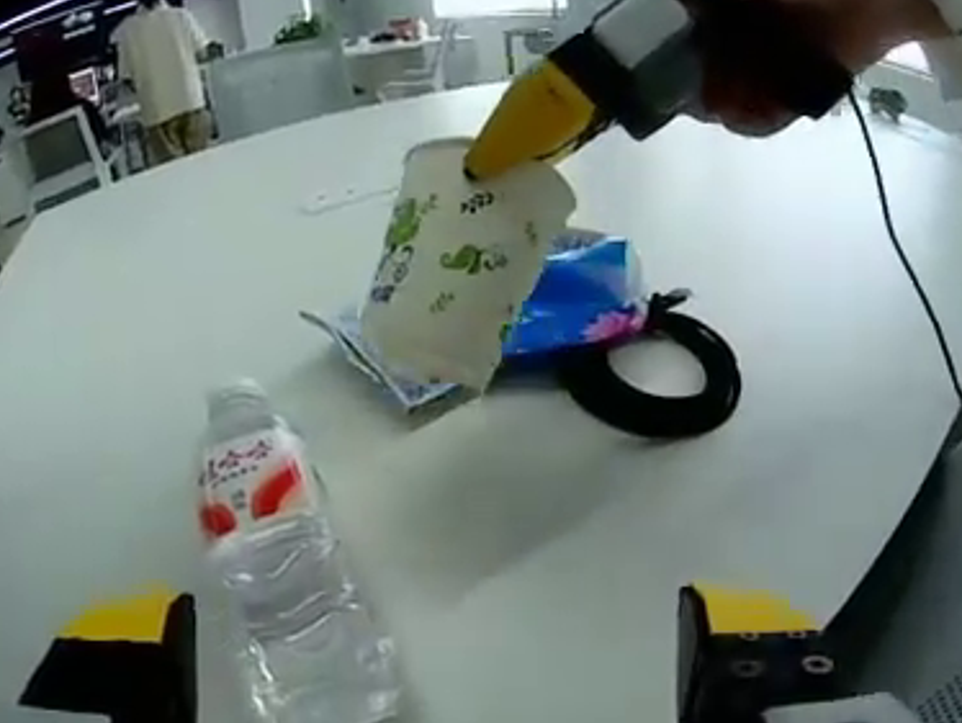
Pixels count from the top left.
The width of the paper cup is 5.7cm.
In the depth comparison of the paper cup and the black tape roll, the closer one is the paper cup.
